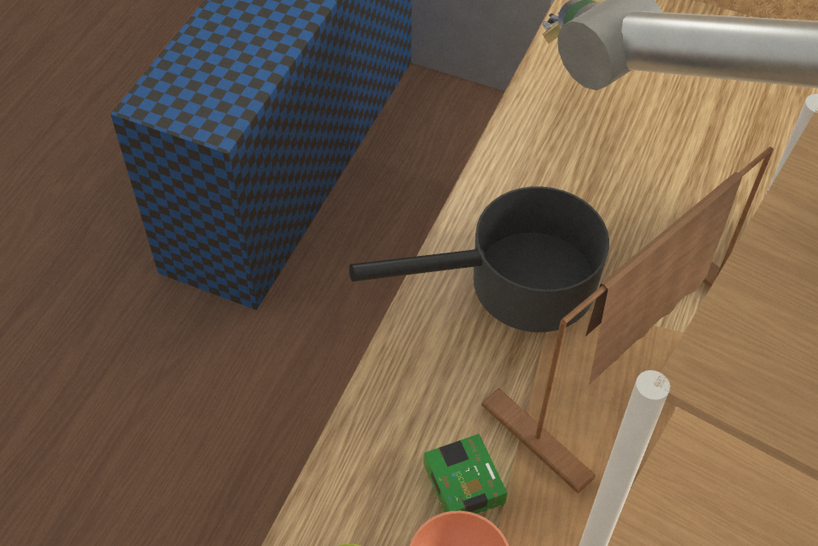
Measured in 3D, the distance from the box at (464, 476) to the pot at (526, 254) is 0.4 m.
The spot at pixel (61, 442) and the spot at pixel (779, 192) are 1.6 m apart.
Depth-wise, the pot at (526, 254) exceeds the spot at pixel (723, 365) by 0.8 m.
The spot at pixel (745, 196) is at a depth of 1.5 m.
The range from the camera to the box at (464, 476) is 1.3 m.
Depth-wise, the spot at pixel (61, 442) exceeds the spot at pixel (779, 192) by 1.3 m.
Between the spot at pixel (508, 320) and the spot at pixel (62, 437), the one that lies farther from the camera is the spot at pixel (62, 437).
